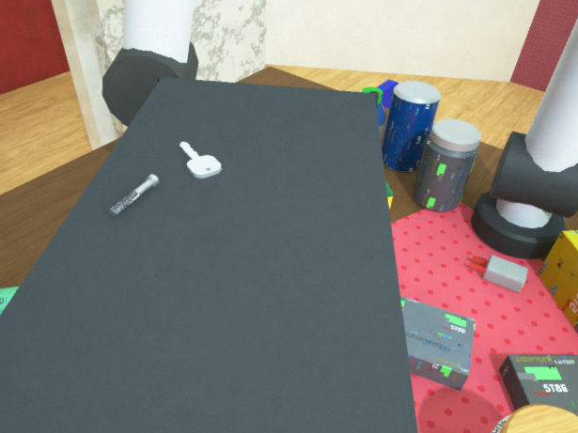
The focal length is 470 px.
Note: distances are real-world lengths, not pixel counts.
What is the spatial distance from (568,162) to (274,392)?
46.3 centimetres

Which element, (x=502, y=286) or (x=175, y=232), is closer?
(x=175, y=232)

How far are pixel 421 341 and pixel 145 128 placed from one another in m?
0.32

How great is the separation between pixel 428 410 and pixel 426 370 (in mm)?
36

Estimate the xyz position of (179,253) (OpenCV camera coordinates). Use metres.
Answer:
(-0.060, 0.020, 0.254)

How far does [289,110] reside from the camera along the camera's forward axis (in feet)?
1.26

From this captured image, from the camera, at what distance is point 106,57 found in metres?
1.36

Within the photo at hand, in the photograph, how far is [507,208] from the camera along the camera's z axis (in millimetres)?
579

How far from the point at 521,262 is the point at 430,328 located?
195 millimetres

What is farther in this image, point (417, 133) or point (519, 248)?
point (417, 133)

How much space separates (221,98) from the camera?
0.39 meters

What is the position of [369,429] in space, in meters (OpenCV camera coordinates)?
(0.032, 0.085, 0.185)

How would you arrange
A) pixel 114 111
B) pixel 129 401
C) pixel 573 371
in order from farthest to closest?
pixel 114 111, pixel 573 371, pixel 129 401

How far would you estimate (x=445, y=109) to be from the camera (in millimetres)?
2521

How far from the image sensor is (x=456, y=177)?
60.2 centimetres

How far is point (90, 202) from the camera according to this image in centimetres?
28.3

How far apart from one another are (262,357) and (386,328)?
0.200 ft

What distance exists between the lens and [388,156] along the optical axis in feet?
2.32

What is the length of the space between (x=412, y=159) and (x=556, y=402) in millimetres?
384

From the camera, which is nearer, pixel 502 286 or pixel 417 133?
pixel 502 286

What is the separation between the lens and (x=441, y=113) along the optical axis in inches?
97.88

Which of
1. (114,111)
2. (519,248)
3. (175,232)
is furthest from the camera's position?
(519,248)

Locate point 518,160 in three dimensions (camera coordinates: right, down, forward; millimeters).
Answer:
(261, -64, 532)
